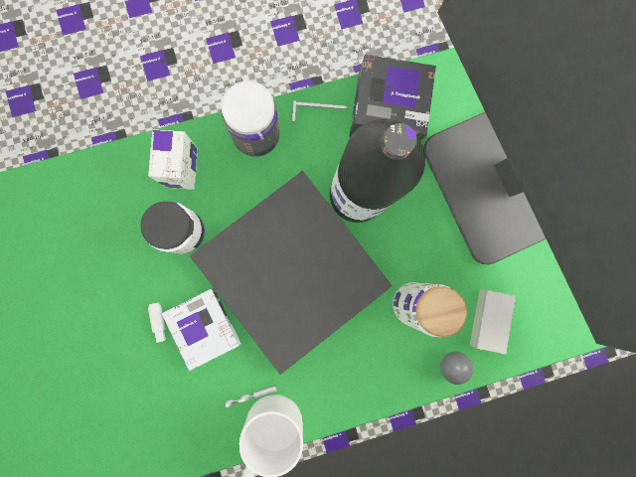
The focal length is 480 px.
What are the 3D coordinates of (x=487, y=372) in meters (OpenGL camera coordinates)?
(0.259, -0.204, -0.738)

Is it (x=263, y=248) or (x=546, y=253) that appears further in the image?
(x=546, y=253)

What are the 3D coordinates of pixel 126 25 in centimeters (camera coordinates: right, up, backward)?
(-55.7, 62.0, -140.6)

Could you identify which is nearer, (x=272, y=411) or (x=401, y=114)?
(x=272, y=411)

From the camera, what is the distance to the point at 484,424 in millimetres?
1224

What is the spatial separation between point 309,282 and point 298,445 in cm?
22.5

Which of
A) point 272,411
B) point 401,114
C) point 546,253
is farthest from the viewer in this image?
point 546,253

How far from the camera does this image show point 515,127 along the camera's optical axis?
0.631 m

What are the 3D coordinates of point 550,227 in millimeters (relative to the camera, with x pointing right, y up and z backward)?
(314, 15, -654)

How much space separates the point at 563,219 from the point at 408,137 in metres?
0.297

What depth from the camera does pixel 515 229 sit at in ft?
2.447

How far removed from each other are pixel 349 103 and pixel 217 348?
422mm

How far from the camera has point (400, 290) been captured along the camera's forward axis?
0.713 metres

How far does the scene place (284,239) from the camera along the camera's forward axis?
70.9 cm

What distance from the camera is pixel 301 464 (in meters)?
1.318

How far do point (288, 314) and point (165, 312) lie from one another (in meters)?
0.178

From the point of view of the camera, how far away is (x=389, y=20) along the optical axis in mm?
1441

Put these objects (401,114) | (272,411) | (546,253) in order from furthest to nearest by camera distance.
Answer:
(546,253), (401,114), (272,411)

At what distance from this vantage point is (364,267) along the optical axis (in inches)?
27.99

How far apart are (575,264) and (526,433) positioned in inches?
25.44

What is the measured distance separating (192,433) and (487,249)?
522 mm

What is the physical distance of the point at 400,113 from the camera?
0.687 m

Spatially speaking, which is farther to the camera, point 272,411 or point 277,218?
point 277,218
